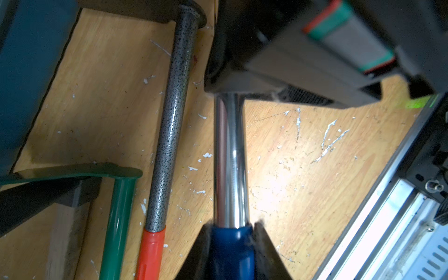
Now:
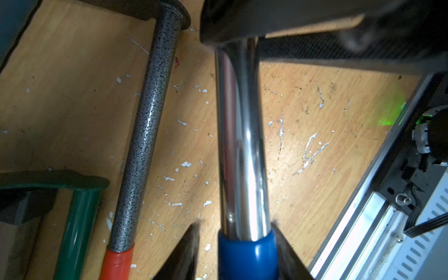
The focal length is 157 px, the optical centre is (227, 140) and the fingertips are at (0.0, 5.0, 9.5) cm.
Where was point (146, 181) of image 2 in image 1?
[173, 171]
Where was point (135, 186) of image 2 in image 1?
[164, 175]
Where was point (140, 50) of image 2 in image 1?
[163, 52]
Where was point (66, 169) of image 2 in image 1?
[107, 162]
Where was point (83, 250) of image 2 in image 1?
[125, 230]
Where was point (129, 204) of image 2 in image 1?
[160, 190]
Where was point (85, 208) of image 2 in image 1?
[125, 194]
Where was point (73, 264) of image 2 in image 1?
[118, 241]
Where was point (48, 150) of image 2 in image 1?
[92, 146]
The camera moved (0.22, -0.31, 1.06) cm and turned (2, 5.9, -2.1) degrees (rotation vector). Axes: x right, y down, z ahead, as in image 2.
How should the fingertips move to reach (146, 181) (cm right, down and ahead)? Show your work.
Match in image 1: (173, 171)
Lens distortion: small
Without the rotation = (173, 171) rotated by (-2, -5.9, 2.1) degrees = (152, 176)
Shift in x = 152 − 146 = 6 px, too small to triangulate
Estimated depth ≈ 16.2 cm
Right of the camera ≈ -8.3 cm
Down from the camera ≈ 4.0 cm
Offset = (right, down, depth) − fingertips = (-8.3, 4.0, 16.2) − (0.0, 5.0, 9.5) = (-8.3, -1.0, 6.7) cm
Between the fingers? no
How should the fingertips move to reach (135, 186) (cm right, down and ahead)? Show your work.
Match in image 1: (164, 175)
Lens distortion: small
Without the rotation = (164, 175) rotated by (-2, -5.9, 2.1) degrees = (142, 180)
Shift in x = 142 − 135 = 7 px, too small to triangulate
Estimated depth ≈ 15.4 cm
Right of the camera ≈ -9.0 cm
Down from the camera ≈ 4.2 cm
Offset = (right, down, depth) − fingertips = (-9.0, 4.2, 15.4) − (0.0, 5.0, 9.5) = (-9.0, -0.8, 5.9) cm
Between the fingers? no
